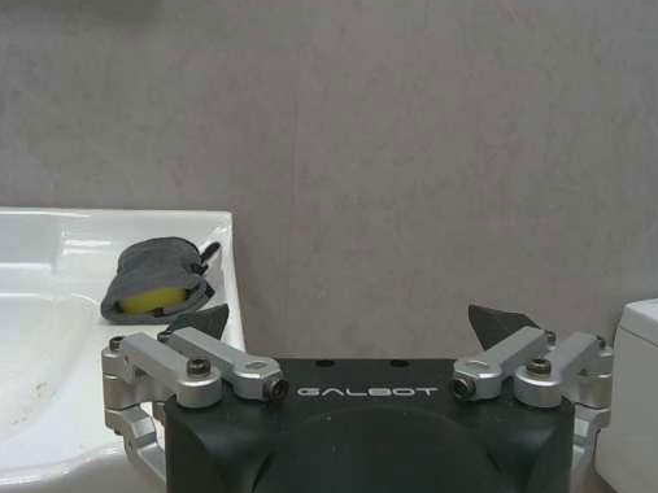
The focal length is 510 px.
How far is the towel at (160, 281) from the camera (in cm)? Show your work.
True size ≈ 10.2 cm
Endpoints: (114, 276), (214, 288)
Apparent size = √((214 - 114)² + (288 - 276)²) = 101 px
Distance = focal length × true size / apparent size = 510 × 10.2 / 101 = 51.5 cm
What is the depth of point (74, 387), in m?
0.376
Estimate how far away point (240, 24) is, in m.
0.681
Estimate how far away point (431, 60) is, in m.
0.748
